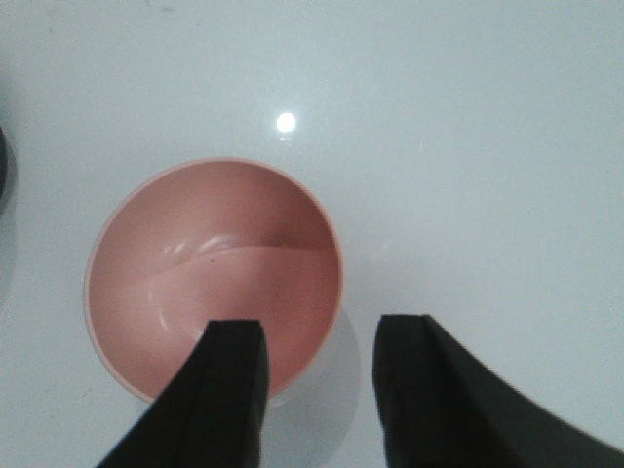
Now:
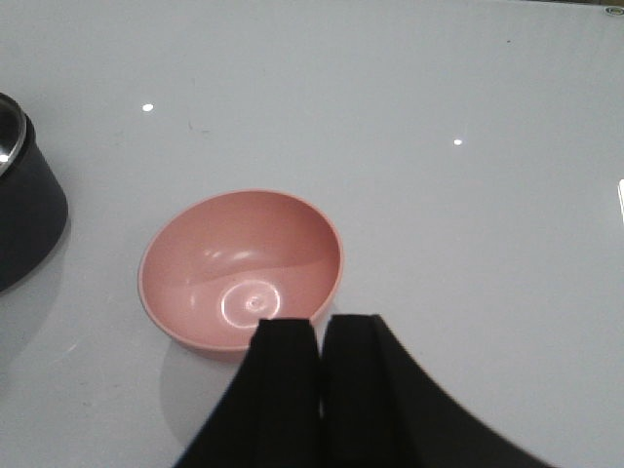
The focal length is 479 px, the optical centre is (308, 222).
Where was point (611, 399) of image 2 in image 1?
out of view
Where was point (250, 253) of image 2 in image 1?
[228, 232]
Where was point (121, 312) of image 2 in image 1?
[76, 297]
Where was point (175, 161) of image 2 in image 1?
[131, 61]
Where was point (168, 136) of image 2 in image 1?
[118, 16]
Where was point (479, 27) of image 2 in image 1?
out of view
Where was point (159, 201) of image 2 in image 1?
[112, 129]
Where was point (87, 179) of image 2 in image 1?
[17, 90]
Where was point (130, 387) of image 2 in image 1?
[93, 399]
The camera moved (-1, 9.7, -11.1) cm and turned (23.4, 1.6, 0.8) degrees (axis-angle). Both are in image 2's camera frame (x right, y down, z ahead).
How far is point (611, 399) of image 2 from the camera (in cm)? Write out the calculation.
In image 1: out of view, so can't triangulate
Depth: about 30.6 cm
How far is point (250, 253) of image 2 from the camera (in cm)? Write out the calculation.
In image 1: (228, 232)
Lens distortion: small
Corrected for the turn = (228, 232) rotated by (-23.4, -1.6, -0.8) degrees = (207, 443)
Shift in y = 443 - 253 = 190 px
Pixels from centre = 443 - 222 = 221 px
Depth = (focal length * move down - pixels from centre * move ahead) / shift = (479 * 9.7 - 221 * (-11.1)) / 190 = (4646.3 - (-2453.1)) / 190 = 7099.4 / 190 = 37.4 cm
